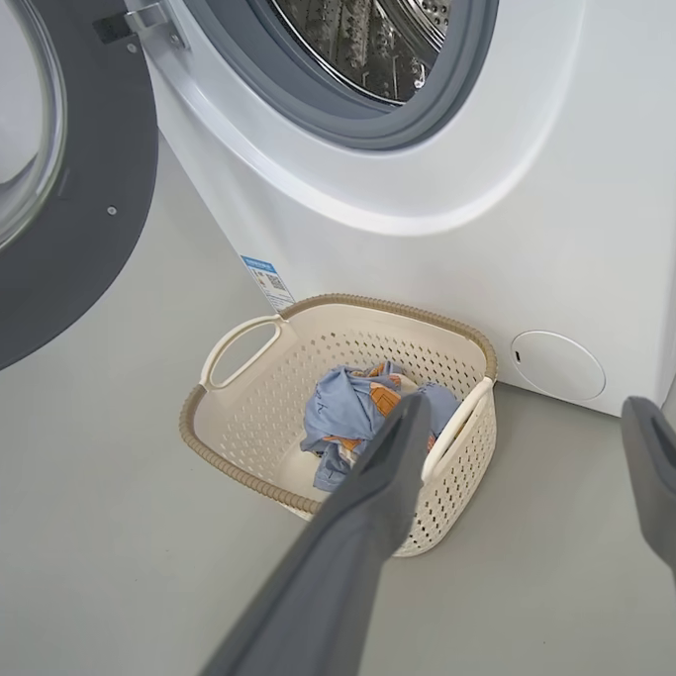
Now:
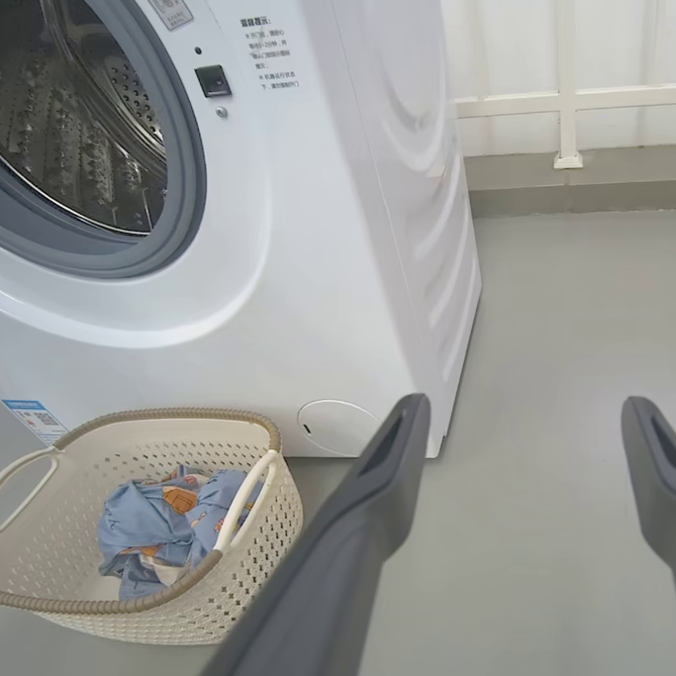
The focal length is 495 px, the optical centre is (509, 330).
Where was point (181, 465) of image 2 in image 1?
[388, 361]
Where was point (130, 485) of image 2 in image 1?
[341, 372]
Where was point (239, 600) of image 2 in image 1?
[424, 526]
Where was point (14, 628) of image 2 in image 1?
[224, 473]
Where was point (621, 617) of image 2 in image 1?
out of view
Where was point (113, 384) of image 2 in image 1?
[339, 263]
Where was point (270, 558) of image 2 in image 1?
[460, 489]
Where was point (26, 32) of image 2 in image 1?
out of view
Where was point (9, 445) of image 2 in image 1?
[242, 296]
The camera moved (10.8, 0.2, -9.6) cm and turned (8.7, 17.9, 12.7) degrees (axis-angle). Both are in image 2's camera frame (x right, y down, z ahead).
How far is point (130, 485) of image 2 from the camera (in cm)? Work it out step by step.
In image 1: (341, 372)
Lens distortion: too large to triangulate
Depth by eye: about 50.5 cm
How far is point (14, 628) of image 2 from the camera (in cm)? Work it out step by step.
In image 1: (224, 473)
Lens distortion: too large to triangulate
Depth by eye: about 50.7 cm
